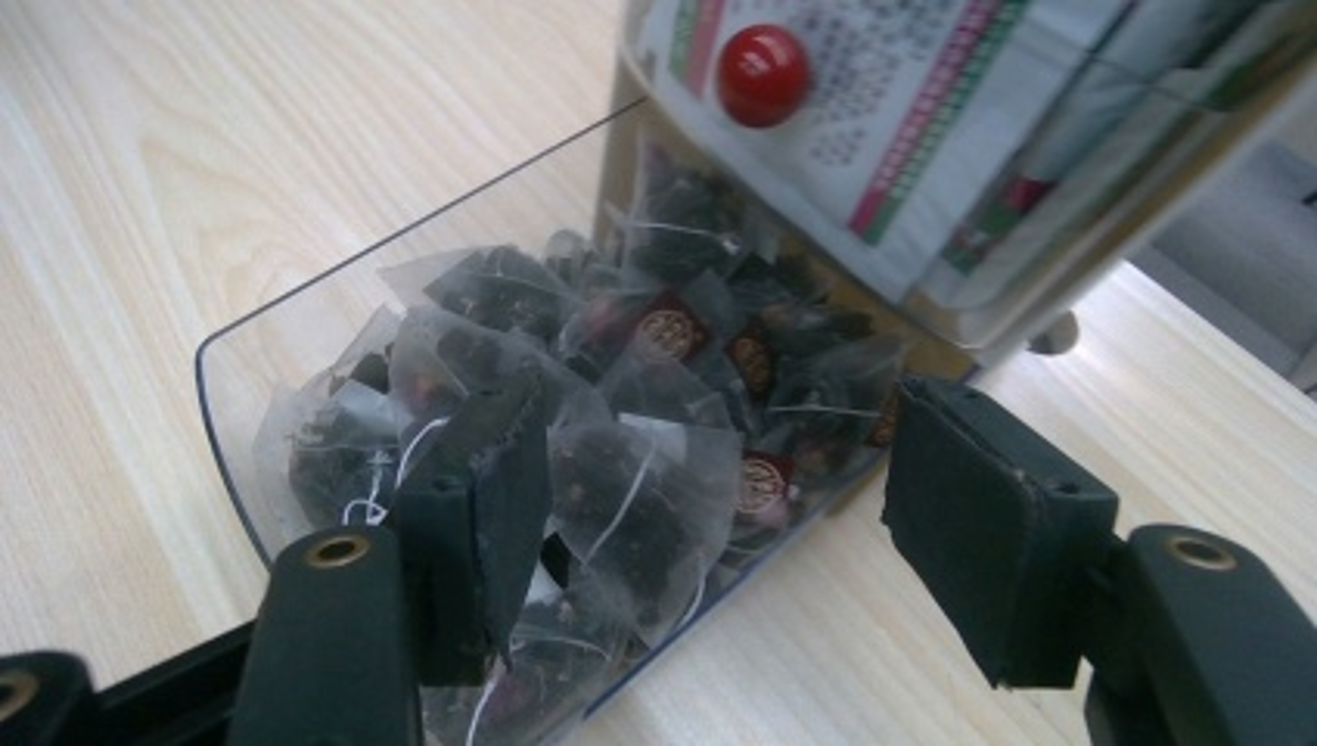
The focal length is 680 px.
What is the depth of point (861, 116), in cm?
11.9
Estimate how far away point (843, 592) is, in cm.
21.5
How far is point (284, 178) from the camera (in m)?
0.268
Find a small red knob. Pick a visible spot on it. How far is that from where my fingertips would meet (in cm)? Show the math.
Where the fingertips would meet: pixel (710, 412), depth ≈ 11.2 cm
Small red knob: pixel (762, 60), depth ≈ 11.7 cm
Forward = object depth − fingertip depth = 11.7 − 11.2 = 0.5 cm
Right of the fingertips ≈ 0.9 cm
Down from the fingertips ≈ -6.1 cm
Total distance = √(forward² + right² + down²) = √(0.5² + 0.9² + (-6.1)²) = 6.2 cm
